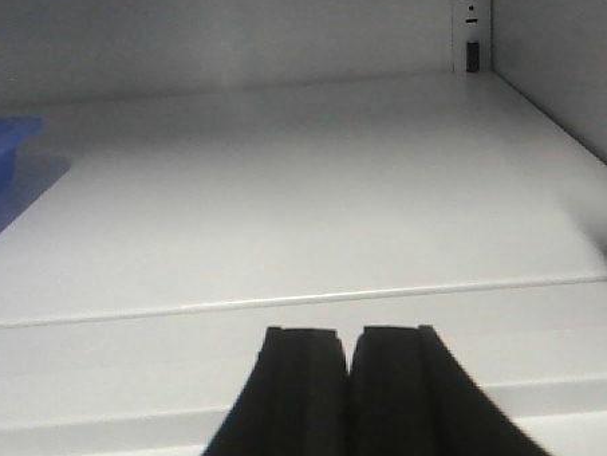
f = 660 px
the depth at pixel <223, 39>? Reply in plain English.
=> The distance from the camera to pixel <223, 39> is 55.1 cm.
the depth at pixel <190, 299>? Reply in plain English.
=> The distance from the camera to pixel <190, 299> is 23.6 cm.
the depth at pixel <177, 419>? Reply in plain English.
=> The distance from the camera to pixel <177, 419> is 17.5 cm.
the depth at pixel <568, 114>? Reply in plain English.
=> The distance from the camera to pixel <568, 114> is 36.6 cm.
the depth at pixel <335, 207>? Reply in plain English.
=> The distance from the camera to pixel <335, 207> is 30.0 cm.
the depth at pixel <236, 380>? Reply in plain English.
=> The distance from the camera to pixel <236, 380> is 18.8 cm.
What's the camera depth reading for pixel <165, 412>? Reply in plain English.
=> In camera coordinates, pixel <165, 412> has a depth of 17.6 cm.
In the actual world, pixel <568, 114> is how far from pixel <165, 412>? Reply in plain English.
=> The direct distance between pixel <568, 114> and pixel <165, 412> works out to 28.7 cm.
